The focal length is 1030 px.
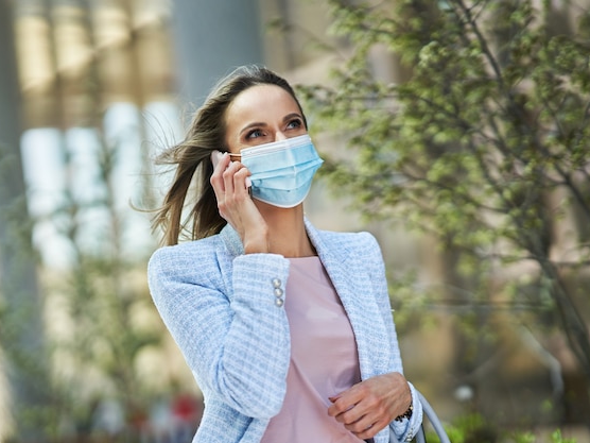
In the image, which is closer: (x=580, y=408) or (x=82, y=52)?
(x=580, y=408)

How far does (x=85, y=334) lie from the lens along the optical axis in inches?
344

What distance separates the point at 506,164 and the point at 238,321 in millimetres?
1841

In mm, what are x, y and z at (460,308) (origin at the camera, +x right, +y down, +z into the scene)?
(850, 448, 5296)

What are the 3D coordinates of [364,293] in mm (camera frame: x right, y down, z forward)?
(169, 175, 2492)

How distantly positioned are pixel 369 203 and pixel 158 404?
6302 mm

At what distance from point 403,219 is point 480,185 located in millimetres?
378

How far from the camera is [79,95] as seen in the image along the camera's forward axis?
13399 millimetres

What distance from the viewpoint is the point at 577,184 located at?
471 centimetres

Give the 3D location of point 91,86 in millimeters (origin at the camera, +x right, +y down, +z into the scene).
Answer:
(-1713, -1136, 8642)

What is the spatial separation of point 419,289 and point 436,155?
0.96m

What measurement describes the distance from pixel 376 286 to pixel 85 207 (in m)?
5.97

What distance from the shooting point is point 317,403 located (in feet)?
7.60

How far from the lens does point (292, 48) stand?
24.4 feet

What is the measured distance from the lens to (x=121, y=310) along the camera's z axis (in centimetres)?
857

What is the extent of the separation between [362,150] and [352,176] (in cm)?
17

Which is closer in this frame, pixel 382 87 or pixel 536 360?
pixel 382 87

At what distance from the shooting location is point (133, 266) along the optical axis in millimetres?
8856

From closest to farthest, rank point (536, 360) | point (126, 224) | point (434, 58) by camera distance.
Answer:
point (434, 58), point (536, 360), point (126, 224)

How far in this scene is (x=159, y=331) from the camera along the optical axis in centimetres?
939

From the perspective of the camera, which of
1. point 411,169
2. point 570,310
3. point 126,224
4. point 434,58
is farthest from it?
point 126,224

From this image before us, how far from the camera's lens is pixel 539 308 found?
182 inches

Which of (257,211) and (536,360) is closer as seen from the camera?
(257,211)
